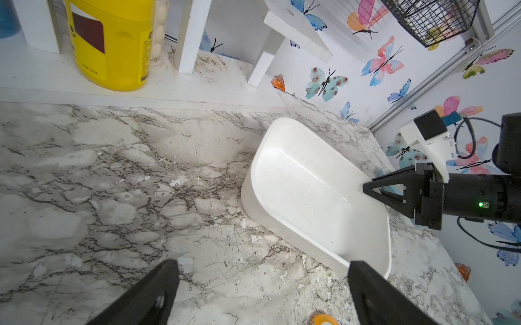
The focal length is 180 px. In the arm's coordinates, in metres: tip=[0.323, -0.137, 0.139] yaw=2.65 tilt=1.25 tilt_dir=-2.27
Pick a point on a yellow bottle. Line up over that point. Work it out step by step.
Yellow bottle: pixel (112, 42)
Spot straight below the gripper: (195, 301)
Offset right in the image ~ -0.151 m
Offset up in the image ~ 0.185 m
Image right, in the arm's axes = (cos(yaw), sin(yaw)) = (cos(2.65), sin(2.65)) = (-0.882, 0.472)
Image up, in the arm's axes = (-sin(yaw), cos(yaw)) = (-0.472, -0.882)
Move = offset right * image right + offset up * image up = -0.151 * (-0.882, 0.472) + 0.185 * (-0.472, -0.882) = (0.046, -0.234) m
New position = tip + move = (0.323, -0.137) + (0.046, -0.234) = (0.369, -0.371) m
Distance to move = sqrt(0.046**2 + (-0.234)**2) = 0.238 m
Already lined up (within 0.02 m)? 0.238 >= 0.02, so no
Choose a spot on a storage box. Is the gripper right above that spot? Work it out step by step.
Storage box: pixel (296, 183)
Spot straight below the gripper: (195, 301)
Offset right in the image ~ 0.130 m
Offset up in the image ~ 0.165 m
Image right, in the arm's axes = (cos(yaw), sin(yaw)) = (cos(2.65), sin(2.65)) = (-0.882, 0.472)
Image up, in the arm's axes = (-sin(yaw), cos(yaw)) = (-0.472, -0.882)
Move = offset right * image right + offset up * image up = 0.130 * (-0.882, 0.472) + 0.165 * (-0.472, -0.882) = (-0.193, -0.084) m
New position = tip + move = (0.323, -0.137) + (-0.193, -0.084) = (0.130, -0.221) m
Distance to move = sqrt((-0.193)**2 + (-0.084)**2) = 0.210 m
Lined up (within 0.02 m)? 0.210 >= 0.02, so no
